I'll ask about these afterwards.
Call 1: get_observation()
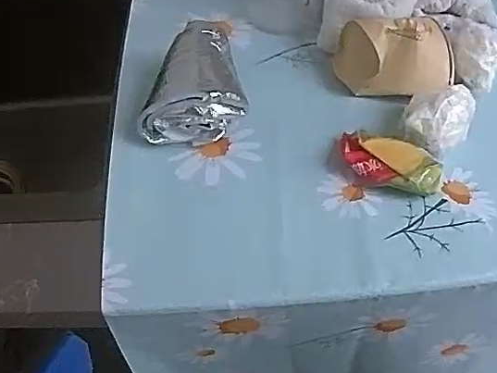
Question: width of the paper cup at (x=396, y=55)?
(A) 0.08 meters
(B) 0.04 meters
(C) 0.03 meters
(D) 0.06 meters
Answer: D

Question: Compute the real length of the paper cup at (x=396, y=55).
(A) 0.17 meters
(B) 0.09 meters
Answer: B

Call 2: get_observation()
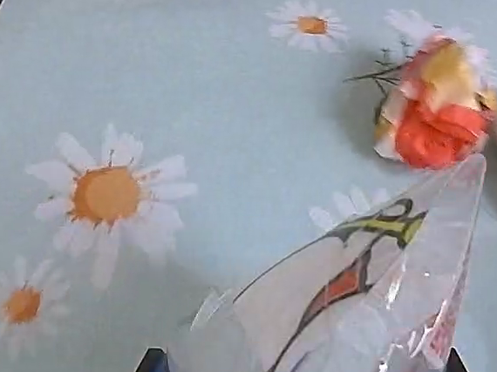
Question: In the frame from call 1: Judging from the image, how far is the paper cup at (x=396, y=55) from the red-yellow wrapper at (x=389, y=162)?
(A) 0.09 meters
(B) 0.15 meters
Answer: A

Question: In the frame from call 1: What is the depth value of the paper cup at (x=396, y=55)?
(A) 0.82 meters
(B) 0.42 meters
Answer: B

